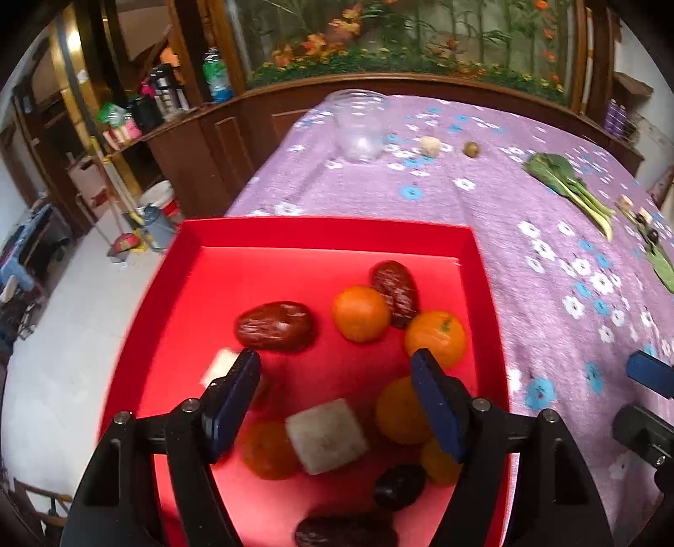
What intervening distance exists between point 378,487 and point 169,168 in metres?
1.688

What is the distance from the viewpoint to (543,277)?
0.173 meters

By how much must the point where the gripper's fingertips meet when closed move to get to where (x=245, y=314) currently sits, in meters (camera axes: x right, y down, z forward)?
(-0.054, -0.016, 0.018)

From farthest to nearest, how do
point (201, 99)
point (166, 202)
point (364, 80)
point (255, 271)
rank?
1. point (166, 202)
2. point (201, 99)
3. point (364, 80)
4. point (255, 271)

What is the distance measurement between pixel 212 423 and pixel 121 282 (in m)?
1.970

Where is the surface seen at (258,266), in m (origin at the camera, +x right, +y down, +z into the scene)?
(-0.062, -0.013, 0.200)

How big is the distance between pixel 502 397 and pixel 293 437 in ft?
0.349

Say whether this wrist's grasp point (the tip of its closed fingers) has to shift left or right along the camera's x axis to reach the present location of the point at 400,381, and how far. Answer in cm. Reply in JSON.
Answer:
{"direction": "right", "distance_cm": 3.2}

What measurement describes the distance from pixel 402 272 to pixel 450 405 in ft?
0.335

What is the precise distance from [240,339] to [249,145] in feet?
4.604

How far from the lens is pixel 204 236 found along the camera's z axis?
0.685ft

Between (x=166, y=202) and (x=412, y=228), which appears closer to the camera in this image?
(x=412, y=228)

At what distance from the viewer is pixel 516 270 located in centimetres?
18.2

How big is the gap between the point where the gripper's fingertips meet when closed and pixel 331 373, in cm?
2.6

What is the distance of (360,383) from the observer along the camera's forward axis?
14.4 cm

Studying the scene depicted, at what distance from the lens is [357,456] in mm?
101

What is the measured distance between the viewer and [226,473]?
0.111 m

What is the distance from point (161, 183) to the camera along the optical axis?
4.638 feet

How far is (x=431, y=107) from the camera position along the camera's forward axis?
0.430 meters

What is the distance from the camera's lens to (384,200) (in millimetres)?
252

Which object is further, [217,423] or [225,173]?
[225,173]

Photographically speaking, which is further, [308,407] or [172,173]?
[172,173]

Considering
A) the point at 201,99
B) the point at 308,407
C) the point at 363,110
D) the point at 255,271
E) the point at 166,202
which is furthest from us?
the point at 166,202

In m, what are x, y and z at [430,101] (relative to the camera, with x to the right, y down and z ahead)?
(0.215, -0.419, 0.457)

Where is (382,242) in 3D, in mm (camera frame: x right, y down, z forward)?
(35, -31, 192)

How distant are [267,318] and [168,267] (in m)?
0.105

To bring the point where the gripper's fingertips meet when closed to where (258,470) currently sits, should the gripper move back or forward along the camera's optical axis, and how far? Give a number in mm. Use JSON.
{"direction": "back", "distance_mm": 32}
